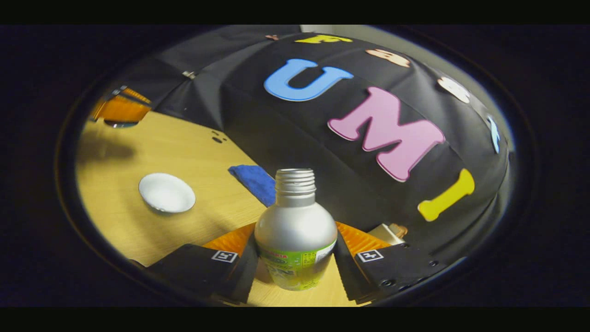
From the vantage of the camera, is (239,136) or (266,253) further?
(239,136)

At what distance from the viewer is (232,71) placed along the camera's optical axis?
0.419 meters

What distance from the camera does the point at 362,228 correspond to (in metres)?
0.547

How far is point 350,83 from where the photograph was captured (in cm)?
44.1

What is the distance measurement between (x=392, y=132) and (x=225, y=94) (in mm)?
686

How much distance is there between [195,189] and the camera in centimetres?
24.1

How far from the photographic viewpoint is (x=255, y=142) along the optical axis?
24.54 inches

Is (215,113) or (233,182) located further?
(215,113)

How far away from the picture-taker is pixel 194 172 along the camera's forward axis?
0.904 ft

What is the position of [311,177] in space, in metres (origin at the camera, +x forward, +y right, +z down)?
(0.104, 0.011, 0.006)

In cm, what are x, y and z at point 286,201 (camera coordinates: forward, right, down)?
(9.9, -0.7, 2.5)

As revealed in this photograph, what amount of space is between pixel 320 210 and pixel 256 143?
22.73 inches

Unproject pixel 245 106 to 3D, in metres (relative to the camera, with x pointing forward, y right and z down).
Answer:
(0.532, -0.212, -0.301)

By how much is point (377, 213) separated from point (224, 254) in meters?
0.590

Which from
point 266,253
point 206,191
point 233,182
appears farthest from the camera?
point 233,182

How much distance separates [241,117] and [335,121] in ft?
1.283

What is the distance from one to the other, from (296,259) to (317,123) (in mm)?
516

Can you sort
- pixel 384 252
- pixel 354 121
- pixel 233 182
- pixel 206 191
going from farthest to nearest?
pixel 354 121
pixel 233 182
pixel 206 191
pixel 384 252

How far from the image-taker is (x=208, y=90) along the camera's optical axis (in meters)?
0.465

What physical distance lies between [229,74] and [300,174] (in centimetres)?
62.1

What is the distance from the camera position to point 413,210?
1.425 feet

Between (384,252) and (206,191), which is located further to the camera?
(206,191)

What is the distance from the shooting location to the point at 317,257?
0.305 ft
